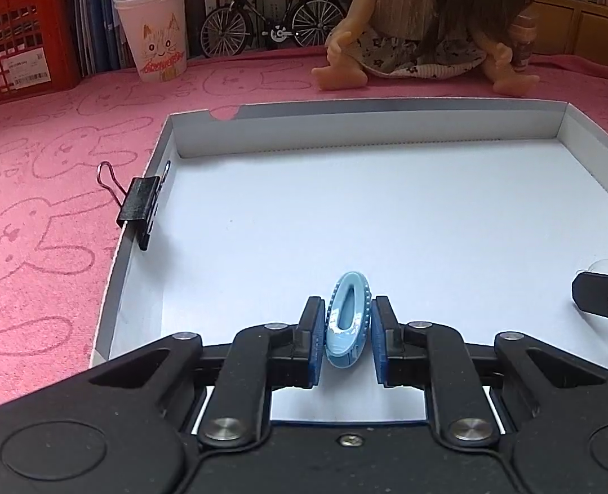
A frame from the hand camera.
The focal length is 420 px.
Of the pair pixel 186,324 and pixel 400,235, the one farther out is pixel 400,235.
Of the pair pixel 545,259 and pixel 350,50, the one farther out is pixel 350,50.
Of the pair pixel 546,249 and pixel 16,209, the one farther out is pixel 16,209.
